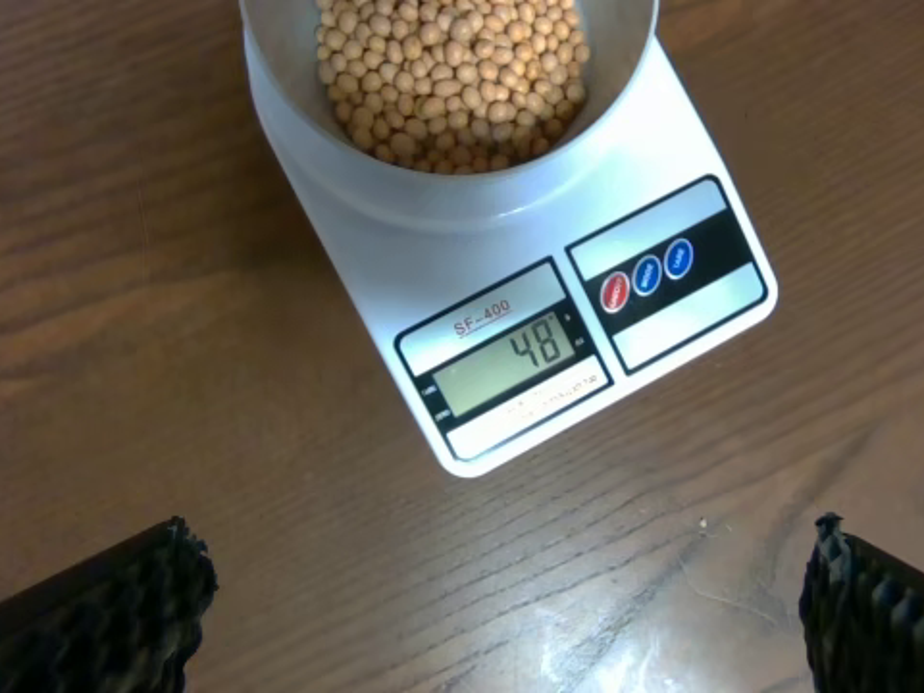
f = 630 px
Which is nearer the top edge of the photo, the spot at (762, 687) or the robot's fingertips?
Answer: the robot's fingertips
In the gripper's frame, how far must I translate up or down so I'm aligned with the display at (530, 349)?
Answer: 3.3 cm down
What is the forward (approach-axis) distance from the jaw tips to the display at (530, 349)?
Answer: 14.3 cm
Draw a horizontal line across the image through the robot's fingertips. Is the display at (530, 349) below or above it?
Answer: above
